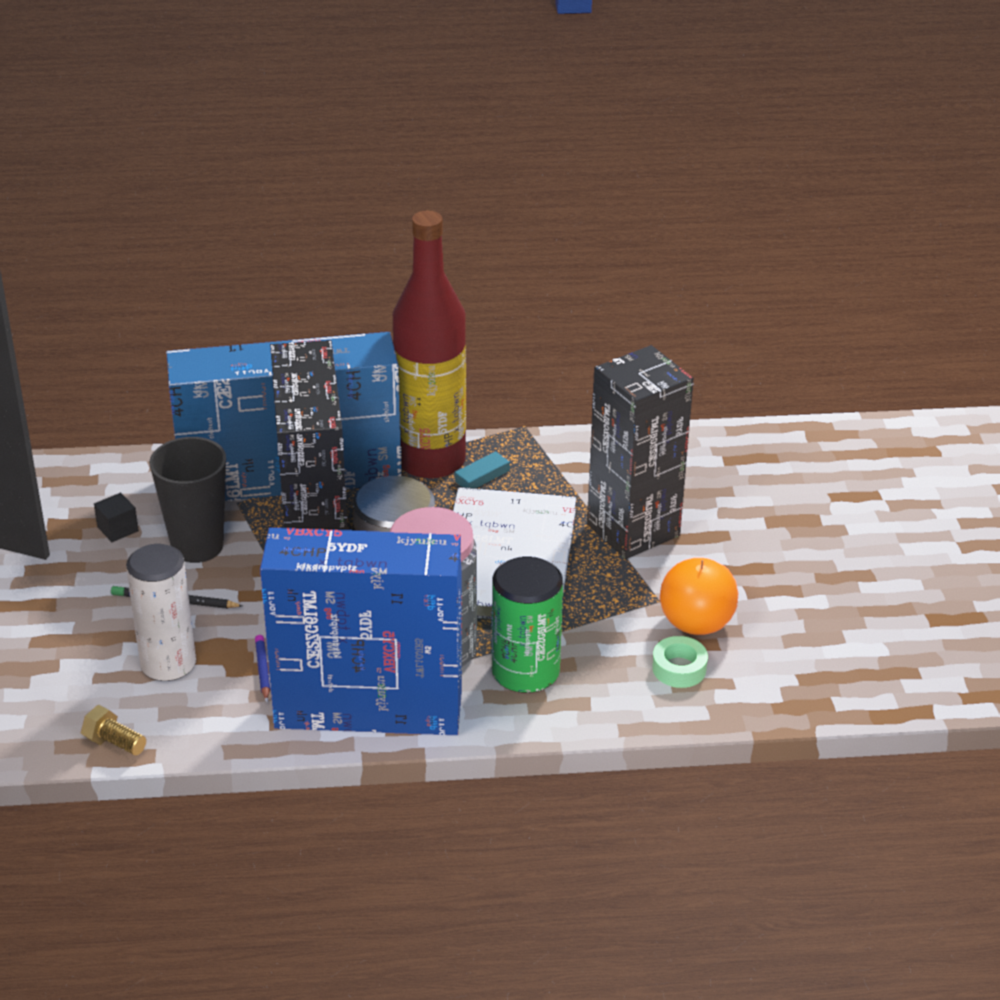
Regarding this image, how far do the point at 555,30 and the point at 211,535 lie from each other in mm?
2791

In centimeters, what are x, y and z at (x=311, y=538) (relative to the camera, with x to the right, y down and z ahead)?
(-16.7, 3.4, 176.0)

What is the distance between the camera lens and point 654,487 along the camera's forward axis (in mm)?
2006

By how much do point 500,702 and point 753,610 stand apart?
28.6 cm

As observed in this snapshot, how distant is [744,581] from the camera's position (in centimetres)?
202.0

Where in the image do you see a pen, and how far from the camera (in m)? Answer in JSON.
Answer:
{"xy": [262, 666], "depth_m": 1.903}

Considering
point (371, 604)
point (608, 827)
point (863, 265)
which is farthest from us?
point (863, 265)

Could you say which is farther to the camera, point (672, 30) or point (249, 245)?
point (672, 30)

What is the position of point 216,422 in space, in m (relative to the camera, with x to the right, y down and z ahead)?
(-0.292, -0.080, 2.048)

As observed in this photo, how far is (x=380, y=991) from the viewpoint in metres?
2.445

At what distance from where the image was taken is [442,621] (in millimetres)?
1756

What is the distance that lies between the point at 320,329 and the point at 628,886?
1.379 meters

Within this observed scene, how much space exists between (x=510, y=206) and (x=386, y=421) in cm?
191.3

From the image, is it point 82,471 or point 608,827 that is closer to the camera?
point 82,471

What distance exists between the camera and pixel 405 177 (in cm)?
401.2

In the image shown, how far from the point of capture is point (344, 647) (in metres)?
1.781

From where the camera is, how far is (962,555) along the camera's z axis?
6.742 ft

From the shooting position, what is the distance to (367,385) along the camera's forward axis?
2051 millimetres
